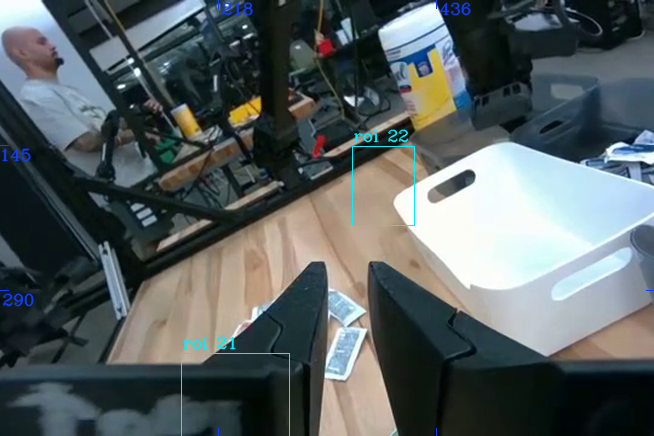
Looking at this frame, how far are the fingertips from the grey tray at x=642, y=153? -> From the fingertips, the distance to the grey tray at x=642, y=153 comes to 0.380 m.
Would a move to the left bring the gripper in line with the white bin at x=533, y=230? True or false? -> false
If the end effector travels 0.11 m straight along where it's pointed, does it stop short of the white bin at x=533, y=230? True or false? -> true
